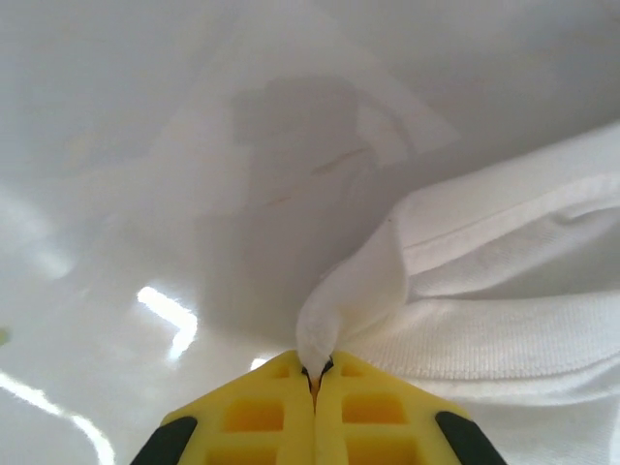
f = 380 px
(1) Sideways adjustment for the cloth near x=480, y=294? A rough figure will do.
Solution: right: 4 centimeters
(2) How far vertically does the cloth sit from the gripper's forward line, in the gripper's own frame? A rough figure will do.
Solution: up: 2 centimeters
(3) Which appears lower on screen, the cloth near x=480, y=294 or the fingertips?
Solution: the fingertips
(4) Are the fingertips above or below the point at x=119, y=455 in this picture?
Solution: above
